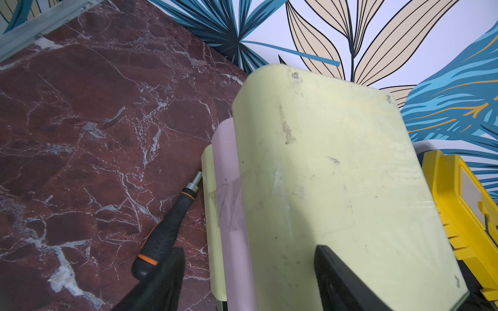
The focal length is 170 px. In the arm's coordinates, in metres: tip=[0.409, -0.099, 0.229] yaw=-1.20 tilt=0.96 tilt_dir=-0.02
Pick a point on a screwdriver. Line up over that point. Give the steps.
Screwdriver: pixel (156, 248)
Spot straight below the gripper: (183, 239)
Error right in the picture ~ -0.038 m
Error up in the picture ~ -0.009 m
Picture right, in the arm's axes = (cos(yaw), sin(yaw)) = (cos(-1.20), sin(-1.20)) = (0.362, -0.932)
Picture up, in the arm's axes = (-sin(yaw), cos(yaw)) = (0.932, 0.362)
Move = error right * picture right + error up * picture up = -0.038 * (0.362, -0.932) + (-0.009) * (0.932, 0.362) = (-0.022, 0.032) m
New position = tip + move = (0.409, -0.099) + (-0.022, 0.032) = (0.387, -0.067) m
Length of the move = sqrt((-0.022)**2 + 0.032**2) = 0.039 m
Lined up before the move (within 0.02 m)? 0.039 >= 0.02, so no
